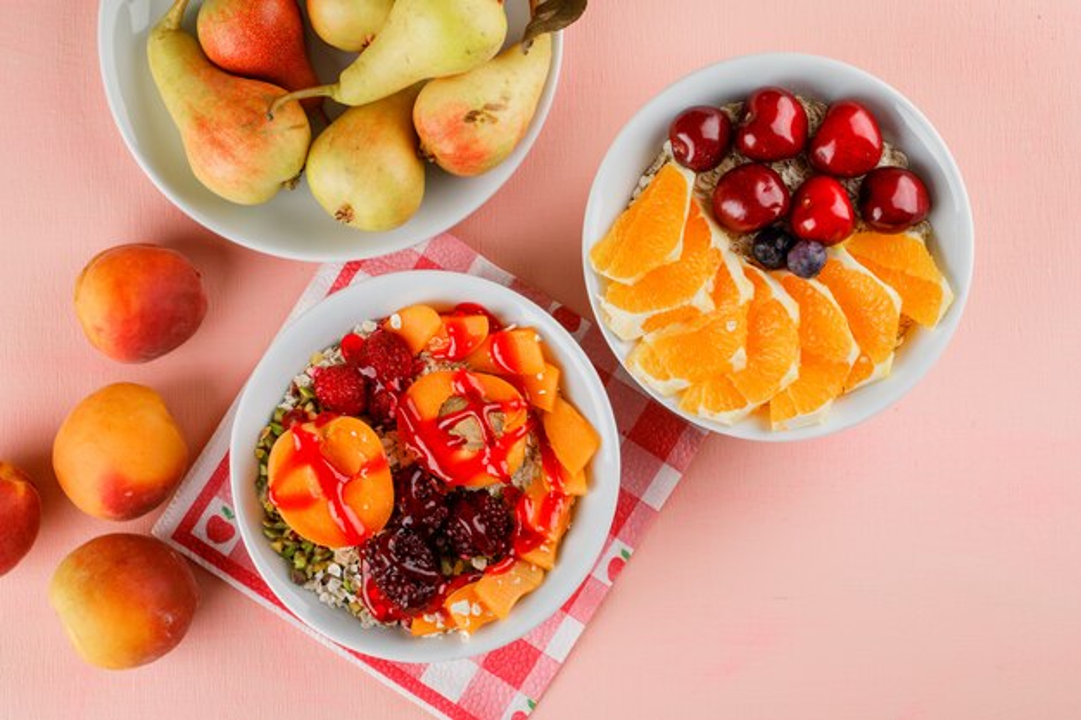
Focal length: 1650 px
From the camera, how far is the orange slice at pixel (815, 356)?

about 59.2 centimeters

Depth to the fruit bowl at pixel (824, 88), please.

about 60.2 centimeters

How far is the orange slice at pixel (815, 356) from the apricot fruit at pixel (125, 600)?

about 27.0 centimeters

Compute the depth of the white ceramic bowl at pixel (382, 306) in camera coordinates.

about 62.1 centimeters

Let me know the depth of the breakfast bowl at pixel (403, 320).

about 61.3 centimeters

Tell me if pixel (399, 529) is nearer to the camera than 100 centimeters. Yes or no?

yes

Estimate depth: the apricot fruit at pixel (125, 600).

about 61.4 centimeters

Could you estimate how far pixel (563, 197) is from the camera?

about 65.3 centimeters

